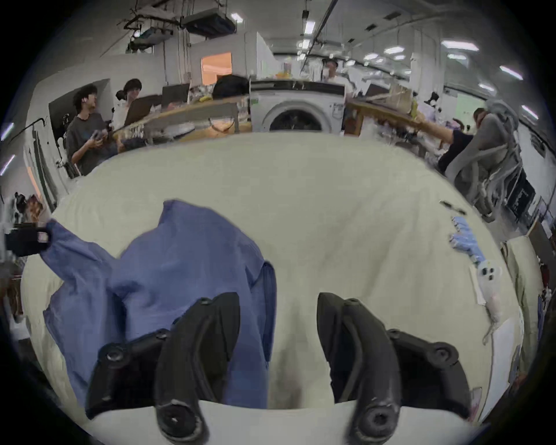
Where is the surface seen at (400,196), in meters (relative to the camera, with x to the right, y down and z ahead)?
(0.277, -0.059, 0.305)

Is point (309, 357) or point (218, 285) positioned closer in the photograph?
point (309, 357)

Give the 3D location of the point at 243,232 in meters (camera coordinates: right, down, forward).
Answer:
(-0.047, 0.013, 0.220)

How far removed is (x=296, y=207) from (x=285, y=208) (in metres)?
0.020

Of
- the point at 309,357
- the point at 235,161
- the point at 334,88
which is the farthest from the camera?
the point at 334,88

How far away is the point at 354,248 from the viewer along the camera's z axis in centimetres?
21.0

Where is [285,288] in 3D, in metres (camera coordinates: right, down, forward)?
(0.008, 0.073, 0.173)

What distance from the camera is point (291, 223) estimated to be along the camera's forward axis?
9.67 inches

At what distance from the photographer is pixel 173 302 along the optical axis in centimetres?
17.0

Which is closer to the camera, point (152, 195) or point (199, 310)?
point (199, 310)

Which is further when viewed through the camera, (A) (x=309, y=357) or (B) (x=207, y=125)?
(B) (x=207, y=125)

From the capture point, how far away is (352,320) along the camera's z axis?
0.084 m

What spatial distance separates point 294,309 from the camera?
15.7 cm

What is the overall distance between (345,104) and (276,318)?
44.70 inches

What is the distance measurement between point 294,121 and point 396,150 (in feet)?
2.099

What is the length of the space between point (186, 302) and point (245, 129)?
3.715ft

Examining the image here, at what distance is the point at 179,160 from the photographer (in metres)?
0.470

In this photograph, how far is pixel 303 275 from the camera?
185 mm

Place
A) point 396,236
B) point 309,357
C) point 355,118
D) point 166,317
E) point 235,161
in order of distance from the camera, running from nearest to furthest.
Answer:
1. point 309,357
2. point 166,317
3. point 396,236
4. point 235,161
5. point 355,118

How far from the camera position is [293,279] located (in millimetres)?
182

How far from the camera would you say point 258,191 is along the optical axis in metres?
0.309

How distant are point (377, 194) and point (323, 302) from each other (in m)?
0.285

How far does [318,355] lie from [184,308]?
0.163 m
